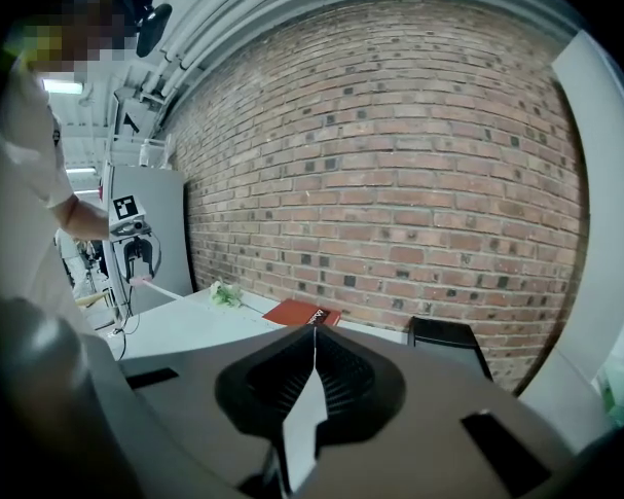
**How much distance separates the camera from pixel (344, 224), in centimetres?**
It's 51.9 cm away.

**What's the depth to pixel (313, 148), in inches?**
20.5 in from the camera.

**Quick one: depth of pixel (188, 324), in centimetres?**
48.7 cm.

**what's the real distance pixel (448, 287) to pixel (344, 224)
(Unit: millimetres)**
It's about 407 mm.

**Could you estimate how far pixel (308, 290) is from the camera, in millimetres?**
Estimated at 629 mm.

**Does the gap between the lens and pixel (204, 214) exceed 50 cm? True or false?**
True.

